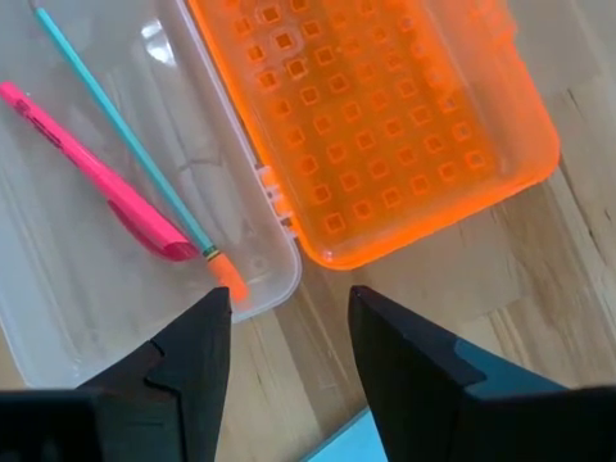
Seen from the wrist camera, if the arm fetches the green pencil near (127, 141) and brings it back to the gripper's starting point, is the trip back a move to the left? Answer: no
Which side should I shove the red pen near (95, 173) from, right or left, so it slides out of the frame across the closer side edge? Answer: right
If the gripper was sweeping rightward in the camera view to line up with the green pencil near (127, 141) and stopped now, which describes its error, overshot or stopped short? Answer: overshot
